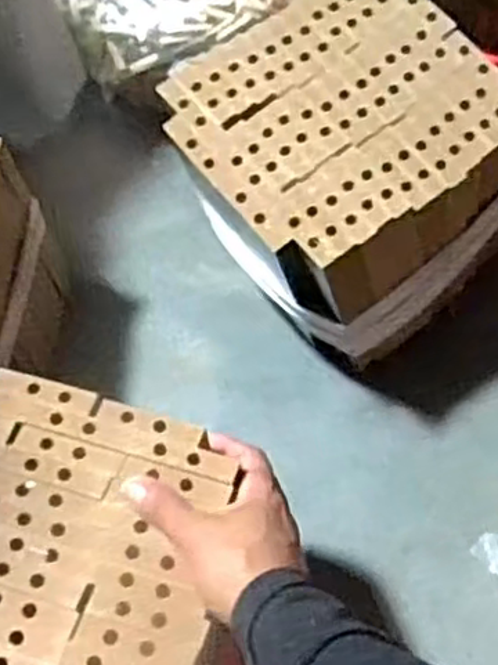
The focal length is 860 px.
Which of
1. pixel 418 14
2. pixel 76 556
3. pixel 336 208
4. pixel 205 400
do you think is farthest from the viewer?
pixel 205 400

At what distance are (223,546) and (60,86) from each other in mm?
503

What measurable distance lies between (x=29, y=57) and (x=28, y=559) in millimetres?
471

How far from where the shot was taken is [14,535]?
47.4 cm

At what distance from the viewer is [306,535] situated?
0.658 m

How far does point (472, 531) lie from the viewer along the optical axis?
0.651m

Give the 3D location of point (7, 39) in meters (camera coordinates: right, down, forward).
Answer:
(-0.195, -0.236, 0.759)

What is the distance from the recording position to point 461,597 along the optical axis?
630mm

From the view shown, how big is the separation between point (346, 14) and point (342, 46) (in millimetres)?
30

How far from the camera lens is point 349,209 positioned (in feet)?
1.879

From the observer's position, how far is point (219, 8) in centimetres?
78.5

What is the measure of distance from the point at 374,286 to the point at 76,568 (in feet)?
0.906

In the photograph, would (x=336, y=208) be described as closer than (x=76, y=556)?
No

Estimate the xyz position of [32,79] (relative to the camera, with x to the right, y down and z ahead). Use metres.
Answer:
(-0.182, -0.211, 0.783)

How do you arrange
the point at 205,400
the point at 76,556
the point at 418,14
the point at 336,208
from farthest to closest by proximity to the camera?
the point at 205,400 > the point at 418,14 > the point at 336,208 > the point at 76,556

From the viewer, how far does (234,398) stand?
71.6cm

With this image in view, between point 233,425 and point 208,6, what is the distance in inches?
14.34

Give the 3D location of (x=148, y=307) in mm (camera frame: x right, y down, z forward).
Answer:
(-85, -19, 757)

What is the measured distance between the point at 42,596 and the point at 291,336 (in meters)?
0.344

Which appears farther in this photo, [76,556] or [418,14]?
[418,14]

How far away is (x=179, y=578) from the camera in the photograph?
45.5 centimetres

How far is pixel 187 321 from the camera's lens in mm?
751
